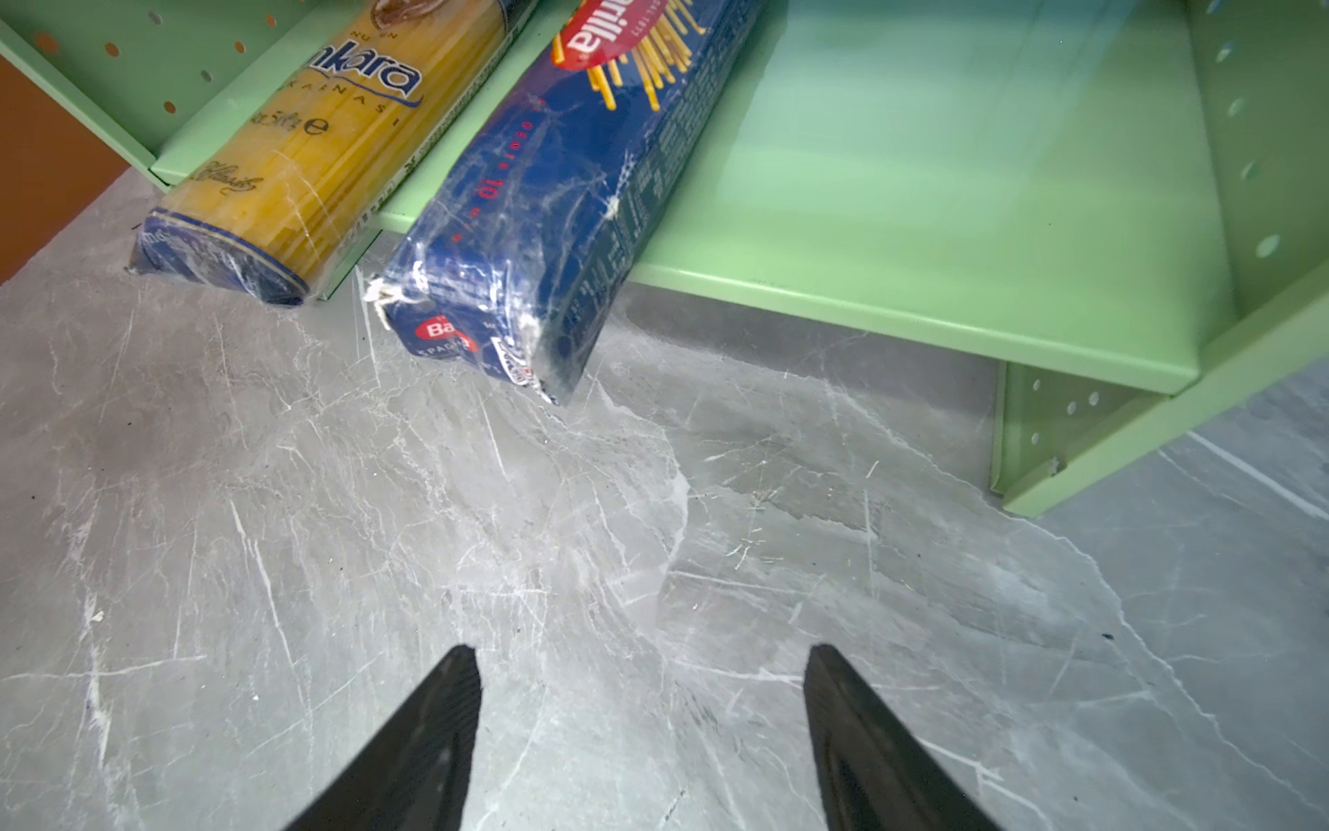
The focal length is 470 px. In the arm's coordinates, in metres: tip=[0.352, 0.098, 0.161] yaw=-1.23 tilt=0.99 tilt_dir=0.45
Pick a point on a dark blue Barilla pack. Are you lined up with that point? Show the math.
Dark blue Barilla pack: at (547, 208)
Spot straight below the gripper: (693, 678)
Offset right in the picture ≈ -0.023 m
Offset up in the picture ≈ 0.106 m
Picture right, in the arm's axes = (cos(yaw), sin(yaw)) = (cos(-1.23), sin(-1.23)) = (0.334, -0.942)
Picture up, in the arm's axes = (-sin(yaw), cos(yaw)) = (0.942, 0.334)
Move = offset right * picture right + offset up * picture up = -0.023 * (0.334, -0.942) + 0.106 * (0.942, 0.334) = (0.092, 0.057) m
New position = tip + move = (0.352, 0.098) + (0.092, 0.057) = (0.444, 0.155) m
Length of the move = sqrt(0.092^2 + 0.057^2) = 0.108 m
Lined up (within 0.02 m)? 0.108 >= 0.02, so no
